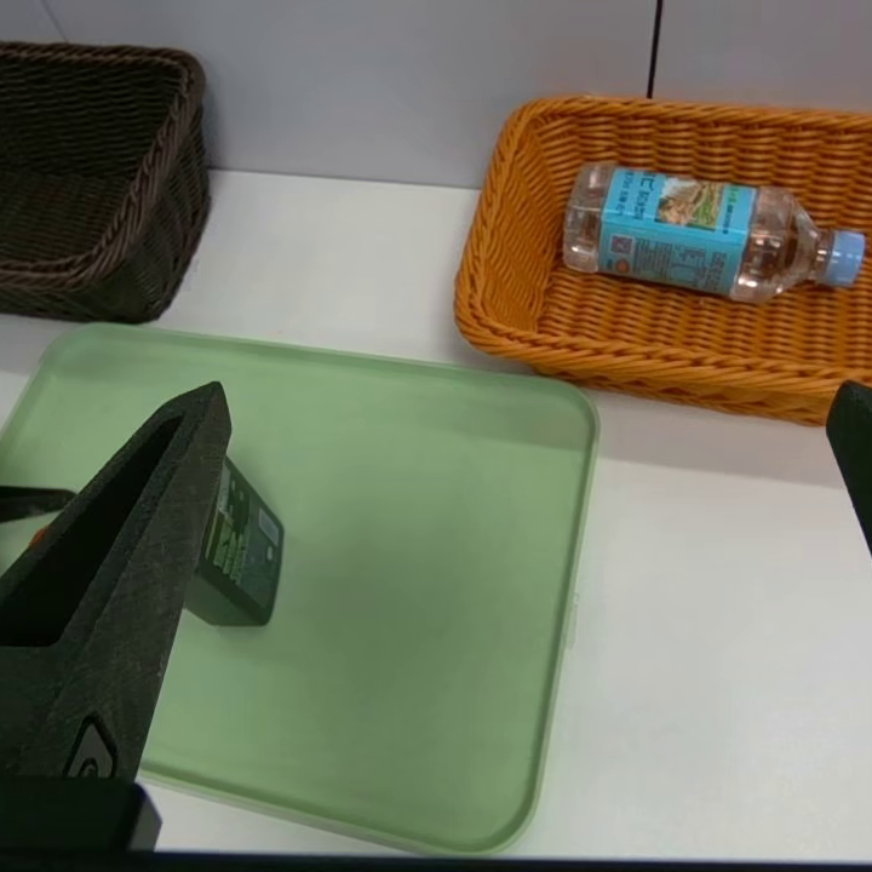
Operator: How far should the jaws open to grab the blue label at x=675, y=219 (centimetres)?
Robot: Roughly 8.3 centimetres.
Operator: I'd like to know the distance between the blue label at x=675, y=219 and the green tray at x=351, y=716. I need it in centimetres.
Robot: It comes to 33.4 centimetres.
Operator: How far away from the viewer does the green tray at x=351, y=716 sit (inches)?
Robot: Its depth is about 16.2 inches.
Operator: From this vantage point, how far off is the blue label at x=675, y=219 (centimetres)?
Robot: Somewhere near 46.1 centimetres.
